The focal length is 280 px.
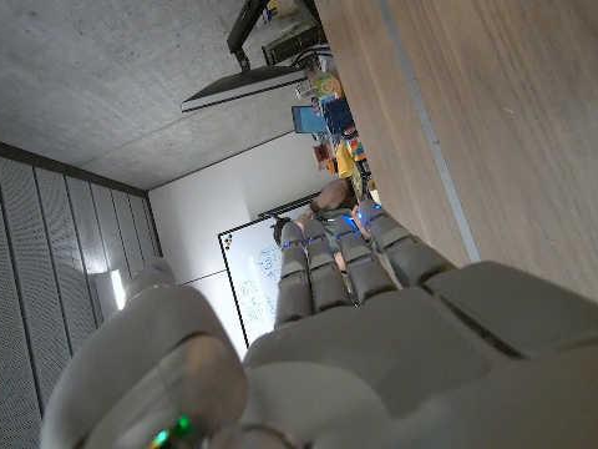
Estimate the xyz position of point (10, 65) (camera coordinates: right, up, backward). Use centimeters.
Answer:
(-115.1, 58.5, -98.6)

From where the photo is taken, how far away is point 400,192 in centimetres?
44.9

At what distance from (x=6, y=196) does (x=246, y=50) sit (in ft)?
4.627

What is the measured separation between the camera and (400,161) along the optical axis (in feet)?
1.352

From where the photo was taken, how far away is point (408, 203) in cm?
43.4

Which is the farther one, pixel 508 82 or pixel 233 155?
pixel 233 155

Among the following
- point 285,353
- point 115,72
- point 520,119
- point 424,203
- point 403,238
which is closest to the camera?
point 285,353

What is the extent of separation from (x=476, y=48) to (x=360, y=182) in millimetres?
551

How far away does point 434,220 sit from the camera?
14.31 inches

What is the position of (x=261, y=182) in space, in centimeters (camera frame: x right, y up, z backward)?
(-35.3, 34.0, -246.5)

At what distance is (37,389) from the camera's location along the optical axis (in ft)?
3.637

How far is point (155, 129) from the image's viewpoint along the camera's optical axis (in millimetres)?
1712

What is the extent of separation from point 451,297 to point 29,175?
6.881ft

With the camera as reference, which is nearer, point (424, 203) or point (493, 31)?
point (493, 31)

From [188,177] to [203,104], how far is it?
1.831m

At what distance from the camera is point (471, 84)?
0.760 feet

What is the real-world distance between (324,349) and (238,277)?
2.182 m

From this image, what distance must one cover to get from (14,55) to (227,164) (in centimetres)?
158.4

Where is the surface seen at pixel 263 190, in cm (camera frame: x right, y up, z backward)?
(-32.9, 27.8, -245.8)

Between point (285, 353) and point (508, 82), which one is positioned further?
point (508, 82)

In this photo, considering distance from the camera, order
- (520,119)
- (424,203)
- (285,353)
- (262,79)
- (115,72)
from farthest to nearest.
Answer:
1. (115,72)
2. (262,79)
3. (424,203)
4. (520,119)
5. (285,353)

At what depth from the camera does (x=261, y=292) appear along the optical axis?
84.31 inches

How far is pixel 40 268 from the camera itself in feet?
4.273
